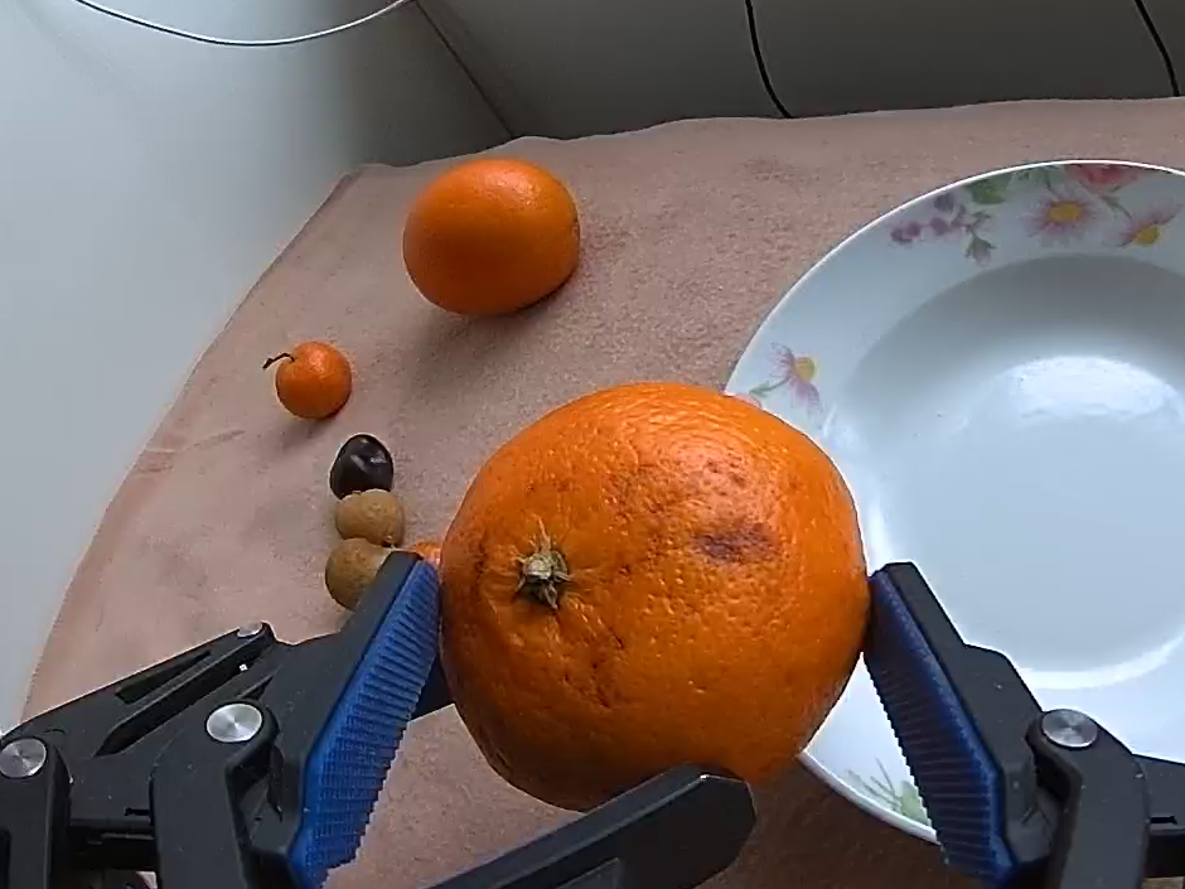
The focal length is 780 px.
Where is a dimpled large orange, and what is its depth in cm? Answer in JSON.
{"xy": [654, 585], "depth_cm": 9.7}
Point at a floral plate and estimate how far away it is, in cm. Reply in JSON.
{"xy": [1111, 397], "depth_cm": 17.5}
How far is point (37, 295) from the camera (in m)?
0.336
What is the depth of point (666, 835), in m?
0.083
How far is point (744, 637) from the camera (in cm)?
9.5
